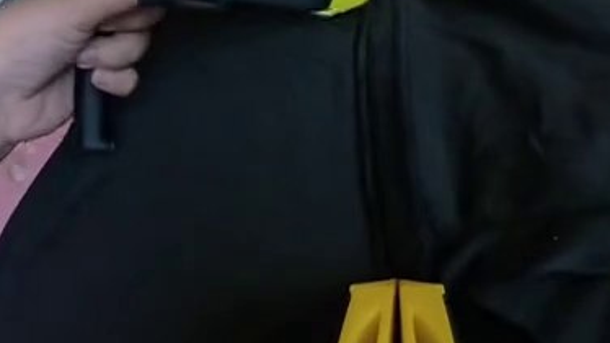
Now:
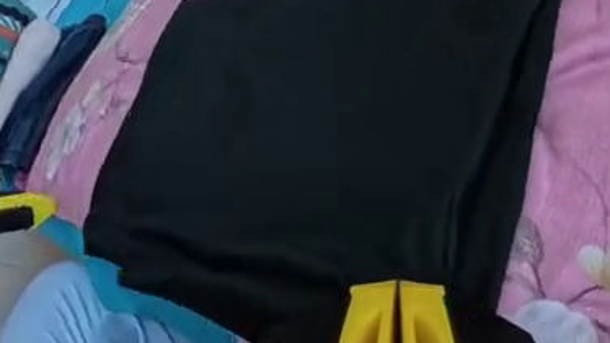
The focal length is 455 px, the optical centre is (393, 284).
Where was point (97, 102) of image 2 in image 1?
hidden
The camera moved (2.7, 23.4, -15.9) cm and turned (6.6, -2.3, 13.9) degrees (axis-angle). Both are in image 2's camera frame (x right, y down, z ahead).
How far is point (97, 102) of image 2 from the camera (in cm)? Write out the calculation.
Same point in image 1: hidden, so can't triangulate
Depth ≈ 51.5 cm
